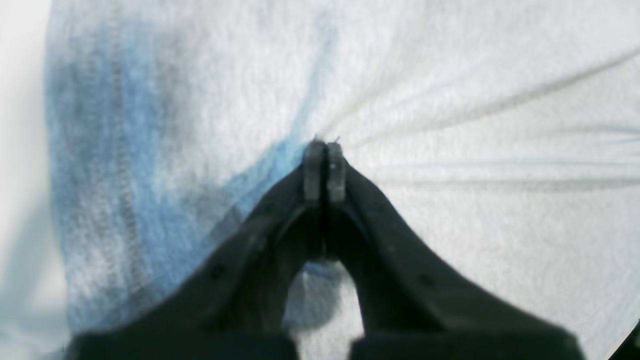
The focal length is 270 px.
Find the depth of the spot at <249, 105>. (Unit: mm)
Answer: 131
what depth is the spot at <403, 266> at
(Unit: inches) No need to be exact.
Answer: 3
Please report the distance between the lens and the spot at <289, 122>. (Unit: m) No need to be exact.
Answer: 0.13
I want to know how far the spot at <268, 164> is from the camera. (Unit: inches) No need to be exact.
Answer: 5
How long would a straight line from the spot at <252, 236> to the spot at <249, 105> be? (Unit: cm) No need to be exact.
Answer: 7
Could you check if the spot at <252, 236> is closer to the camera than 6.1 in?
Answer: yes
